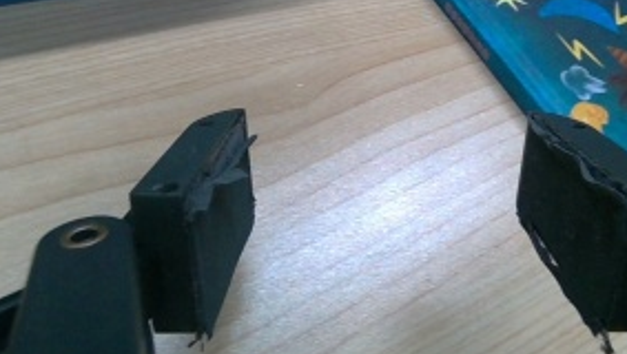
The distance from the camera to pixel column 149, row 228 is 7 centimetres.
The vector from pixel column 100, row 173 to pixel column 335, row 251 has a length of 6 centimetres.
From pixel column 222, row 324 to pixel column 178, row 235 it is 5 centimetres.
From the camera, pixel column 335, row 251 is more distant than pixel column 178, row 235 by 5 centimetres.
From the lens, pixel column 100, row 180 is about 13 centimetres away.
